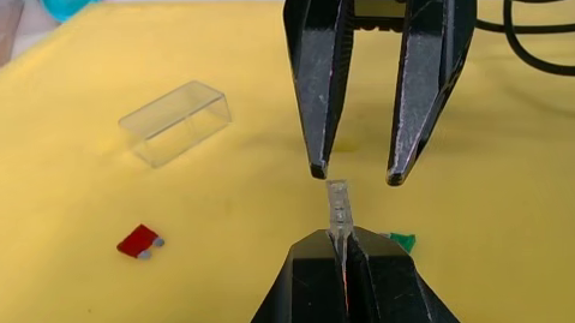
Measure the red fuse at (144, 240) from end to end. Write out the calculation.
Physical size ~ 1.8 cm
Edges: (130, 255), (154, 231)
Size in the image = sqrt((154 - 130)**2 + (255 - 231)**2) = 34 px
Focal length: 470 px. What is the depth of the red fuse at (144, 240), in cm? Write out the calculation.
Distance = focal length * physical size / size in the image = 470 * 1.8 / 34 = 24.9 cm
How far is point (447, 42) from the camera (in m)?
0.104
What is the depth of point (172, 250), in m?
0.242
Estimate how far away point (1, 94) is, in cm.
42.4
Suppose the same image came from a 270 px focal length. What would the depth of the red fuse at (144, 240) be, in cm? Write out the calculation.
Distance = focal length * physical size / size in the image = 270 * 1.8 / 34 = 14.3 cm
